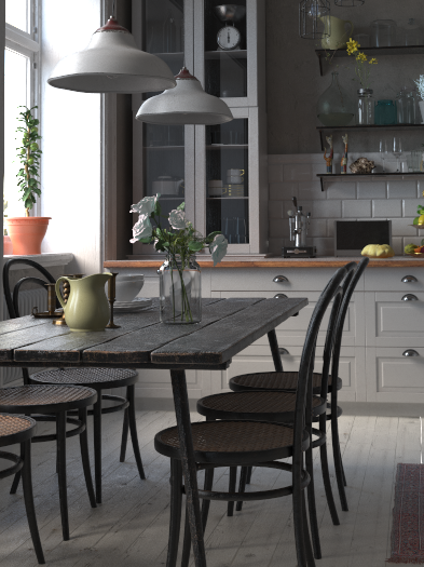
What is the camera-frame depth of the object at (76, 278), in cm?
299.2
